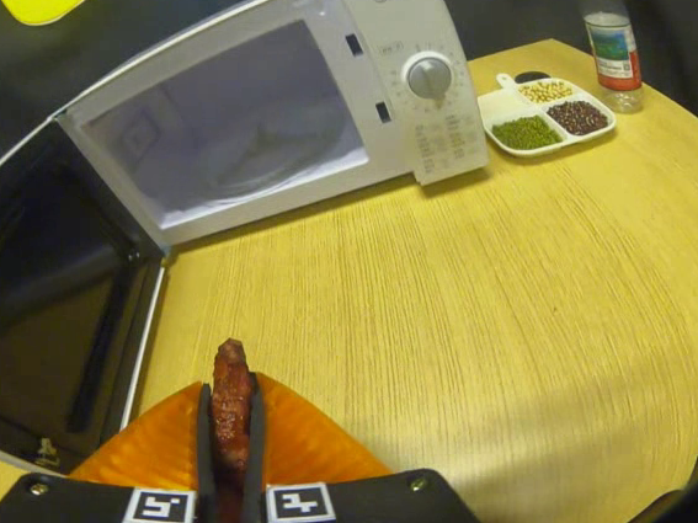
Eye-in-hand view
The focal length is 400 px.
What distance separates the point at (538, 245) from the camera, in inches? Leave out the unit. 11.8
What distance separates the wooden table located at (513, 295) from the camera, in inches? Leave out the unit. 11.1
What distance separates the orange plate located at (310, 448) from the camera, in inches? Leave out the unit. 3.8
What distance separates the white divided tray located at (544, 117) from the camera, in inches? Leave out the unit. 15.3
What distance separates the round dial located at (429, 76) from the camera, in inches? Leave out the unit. 11.4
